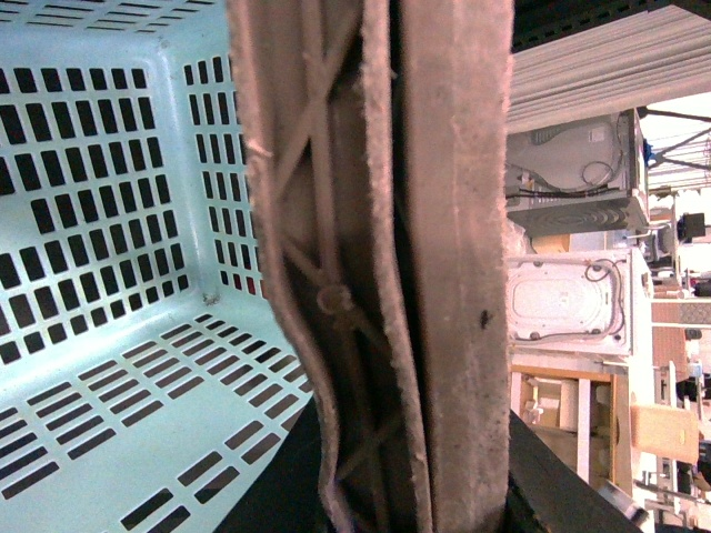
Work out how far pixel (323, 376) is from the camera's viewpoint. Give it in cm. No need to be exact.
around 7 cm
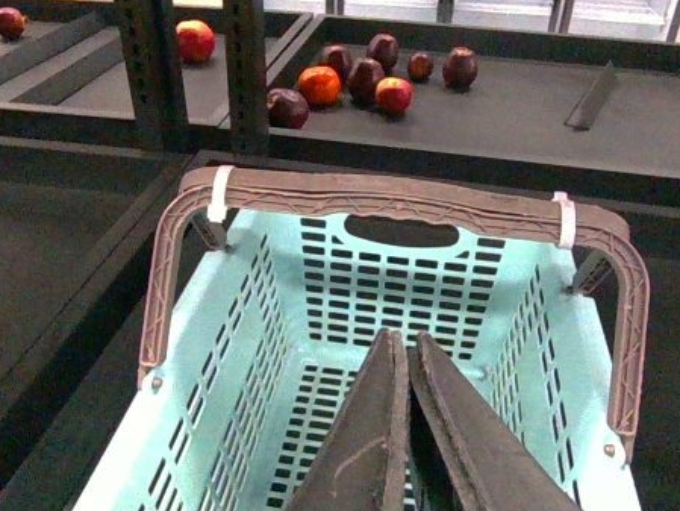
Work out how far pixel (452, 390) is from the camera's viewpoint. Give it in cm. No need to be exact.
around 8 cm
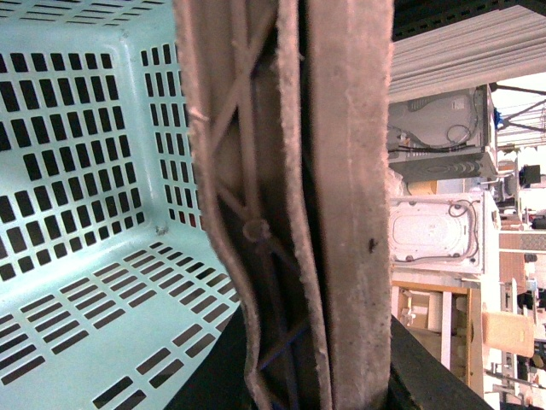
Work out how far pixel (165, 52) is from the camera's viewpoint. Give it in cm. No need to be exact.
around 28 cm
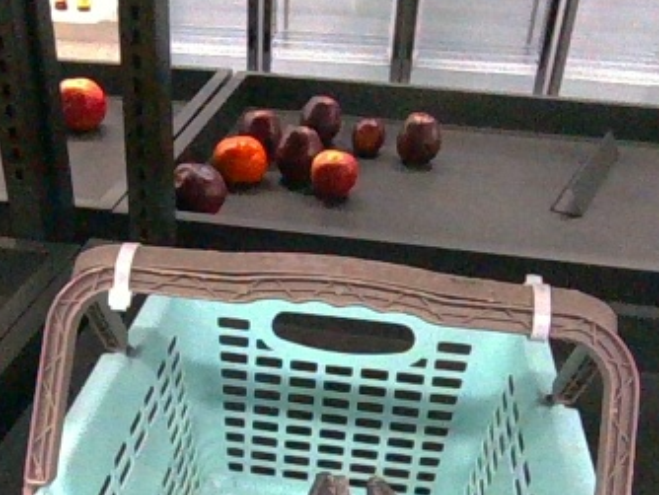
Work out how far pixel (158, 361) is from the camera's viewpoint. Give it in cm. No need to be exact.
around 52 cm
